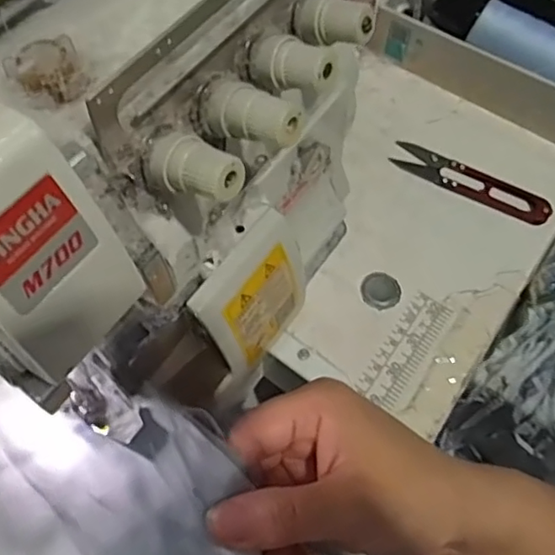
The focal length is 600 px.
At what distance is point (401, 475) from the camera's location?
265 millimetres

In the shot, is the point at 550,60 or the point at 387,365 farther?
the point at 550,60

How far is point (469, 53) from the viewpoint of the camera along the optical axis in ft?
1.501

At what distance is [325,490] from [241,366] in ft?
0.315

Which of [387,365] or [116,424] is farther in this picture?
[387,365]

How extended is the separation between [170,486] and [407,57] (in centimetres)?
39.5

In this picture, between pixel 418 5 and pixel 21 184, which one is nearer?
pixel 21 184

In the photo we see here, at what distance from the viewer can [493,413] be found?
87.2 centimetres

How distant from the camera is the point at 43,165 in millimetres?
170

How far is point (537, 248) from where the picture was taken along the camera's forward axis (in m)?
0.434

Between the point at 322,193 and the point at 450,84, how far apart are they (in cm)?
18.2

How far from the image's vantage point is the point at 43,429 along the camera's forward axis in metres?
0.259

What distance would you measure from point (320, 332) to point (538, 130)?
250 mm

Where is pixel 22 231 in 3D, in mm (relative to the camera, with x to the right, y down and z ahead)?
(-74, -14, 171)

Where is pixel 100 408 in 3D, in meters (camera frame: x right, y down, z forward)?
(-0.077, 0.056, 0.267)

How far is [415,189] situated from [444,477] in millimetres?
239

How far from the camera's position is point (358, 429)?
277mm

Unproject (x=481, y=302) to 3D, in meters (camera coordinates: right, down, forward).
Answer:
(0.135, 0.015, 0.416)

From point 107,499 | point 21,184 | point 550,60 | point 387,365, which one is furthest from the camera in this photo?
point 550,60

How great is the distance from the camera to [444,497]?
27.0 centimetres

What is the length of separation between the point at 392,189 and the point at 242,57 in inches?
9.39

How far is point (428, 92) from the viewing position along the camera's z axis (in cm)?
50.2

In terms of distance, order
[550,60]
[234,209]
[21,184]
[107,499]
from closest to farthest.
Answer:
[21,184], [107,499], [234,209], [550,60]
